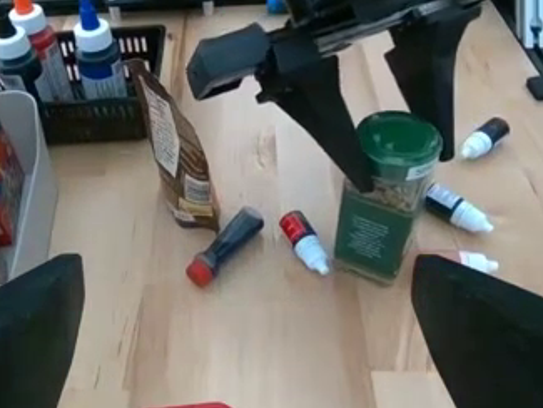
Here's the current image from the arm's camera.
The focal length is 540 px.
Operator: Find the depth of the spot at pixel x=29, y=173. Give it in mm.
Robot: It's 410 mm away.
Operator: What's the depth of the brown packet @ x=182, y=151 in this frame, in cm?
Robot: The brown packet @ x=182, y=151 sits about 34.5 cm away.
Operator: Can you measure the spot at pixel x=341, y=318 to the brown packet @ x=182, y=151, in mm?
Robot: Just about 145 mm.
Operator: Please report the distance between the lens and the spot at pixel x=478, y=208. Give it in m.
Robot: 0.411 m, roughly.
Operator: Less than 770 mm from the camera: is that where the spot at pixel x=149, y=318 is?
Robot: Yes.
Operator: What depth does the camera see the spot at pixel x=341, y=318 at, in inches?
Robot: That's 13.7 in.
